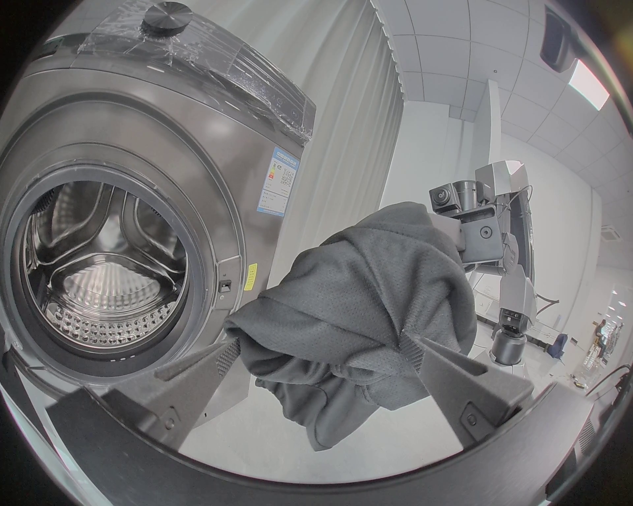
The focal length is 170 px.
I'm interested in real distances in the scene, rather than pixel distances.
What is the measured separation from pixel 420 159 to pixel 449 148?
1.452 feet

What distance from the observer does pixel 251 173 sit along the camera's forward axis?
0.750 feet

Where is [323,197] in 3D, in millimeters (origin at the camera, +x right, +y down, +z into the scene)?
(51, -384, 1141)

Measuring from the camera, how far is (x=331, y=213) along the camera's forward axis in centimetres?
130.5

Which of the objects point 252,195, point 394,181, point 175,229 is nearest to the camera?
point 175,229

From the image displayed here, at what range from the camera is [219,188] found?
0.203m

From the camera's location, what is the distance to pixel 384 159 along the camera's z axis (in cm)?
183.2

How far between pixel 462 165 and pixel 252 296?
2.729 meters

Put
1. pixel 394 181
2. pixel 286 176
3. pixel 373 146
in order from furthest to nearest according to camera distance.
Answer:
pixel 394 181 → pixel 373 146 → pixel 286 176

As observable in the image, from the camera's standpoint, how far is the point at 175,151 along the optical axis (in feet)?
0.461

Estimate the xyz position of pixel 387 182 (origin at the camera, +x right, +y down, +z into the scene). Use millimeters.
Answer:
(983, -976, 2165)

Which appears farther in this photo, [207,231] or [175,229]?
[207,231]

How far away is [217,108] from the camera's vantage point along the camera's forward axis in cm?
14.9

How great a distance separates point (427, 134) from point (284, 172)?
2645mm

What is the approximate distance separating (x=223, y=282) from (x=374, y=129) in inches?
69.76

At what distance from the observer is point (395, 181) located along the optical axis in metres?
2.108

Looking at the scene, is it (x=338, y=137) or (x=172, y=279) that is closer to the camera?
(x=172, y=279)

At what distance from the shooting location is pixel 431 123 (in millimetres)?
1730

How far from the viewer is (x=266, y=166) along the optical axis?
243 mm

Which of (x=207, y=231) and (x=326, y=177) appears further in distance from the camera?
(x=326, y=177)

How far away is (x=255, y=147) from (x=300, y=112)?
0.113 m

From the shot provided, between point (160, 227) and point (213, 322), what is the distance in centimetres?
31.3

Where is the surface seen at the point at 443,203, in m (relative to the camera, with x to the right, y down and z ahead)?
(0.142, -0.056, 0.160)
